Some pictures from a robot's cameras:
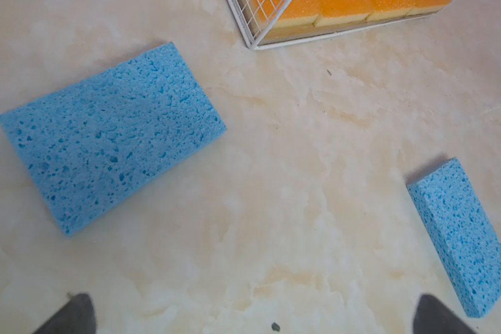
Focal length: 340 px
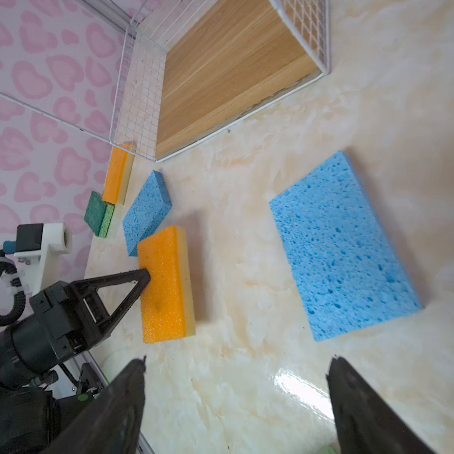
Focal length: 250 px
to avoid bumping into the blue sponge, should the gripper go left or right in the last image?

Left

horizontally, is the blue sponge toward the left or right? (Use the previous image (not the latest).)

Left

